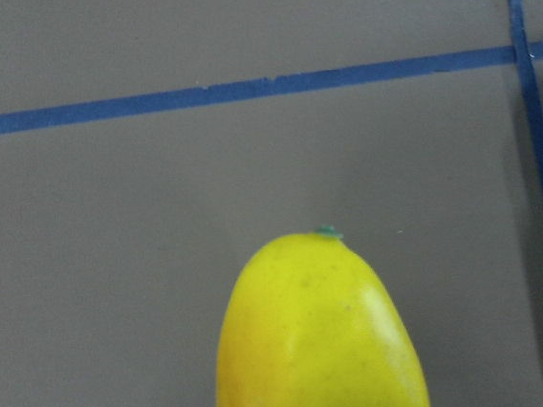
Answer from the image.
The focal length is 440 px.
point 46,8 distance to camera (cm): 22.6
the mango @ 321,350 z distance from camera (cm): 13.1
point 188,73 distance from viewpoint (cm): 22.5
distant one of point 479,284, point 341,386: point 479,284
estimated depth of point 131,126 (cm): 22.3
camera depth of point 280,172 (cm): 22.2
